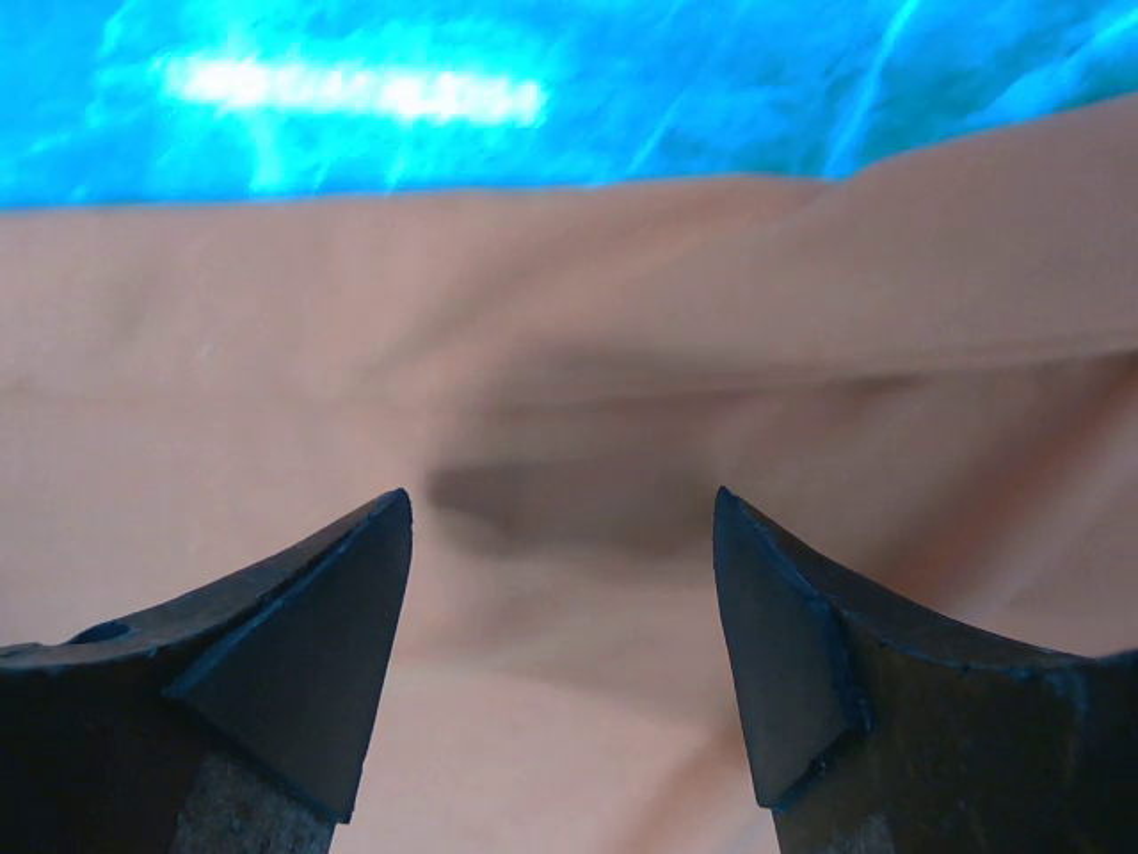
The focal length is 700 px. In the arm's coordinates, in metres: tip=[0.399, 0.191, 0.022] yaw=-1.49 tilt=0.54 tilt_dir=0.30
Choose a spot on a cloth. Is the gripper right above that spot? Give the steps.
Cloth: at (886, 351)
Spot straight below the gripper: (564, 493)
Offset right in the picture ≈ 0.064 m
Offset up in the picture ≈ 0.035 m
Picture right, in the arm's axes = (cos(yaw), sin(yaw)) = (cos(-1.49), sin(-1.49)) = (0.081, -0.997)
Picture up, in the arm's axes = (-sin(yaw), cos(yaw)) = (0.997, 0.081)
Move = offset right · picture right + offset up · picture up = 0.064 · (0.081, -0.997) + 0.035 · (0.997, 0.081) = (0.040, -0.061) m
Target = tip + move = (0.399, 0.191) + (0.040, -0.061) = (0.439, 0.130) m
Length of the move = √(0.040² + (-0.061)²) = 0.073 m
Lined up (within 0.02 m)? 0.073 ≥ 0.02, so no
